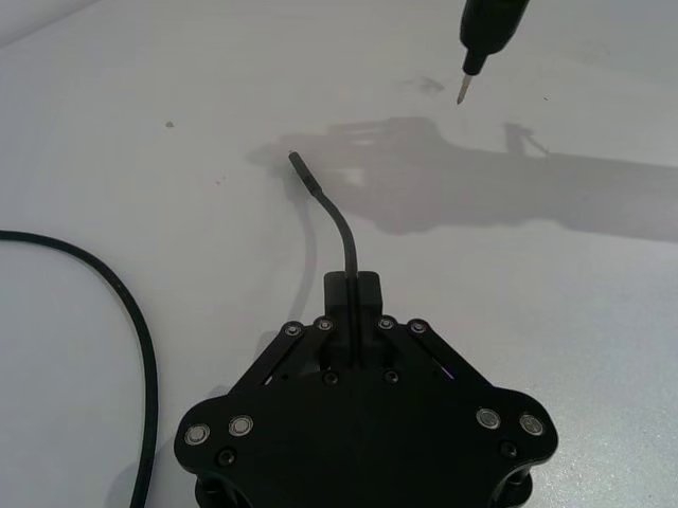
What's the range from the camera to the thicker plug located at (305, 173), in cm?
Answer:
26.1
For this image, determine the depth of pixel (170, 288). Measure in cm.
Answer:
20.8
Estimate, in the real 3D scene, the distance from pixel (563, 321) to the thicker plug located at (305, 173). Measure in cm.
Answer:
16.8
I want to know how far pixel (519, 178) is from the camera. Measure in cm.
Answer:
26.8
Tell me how far it is between pixel (63, 42) and pixel (519, 178). Measure in cm.
Answer:
35.5
I need to know: is pixel (63, 42) nearer the camera than pixel (563, 321) is?
Answer:
no
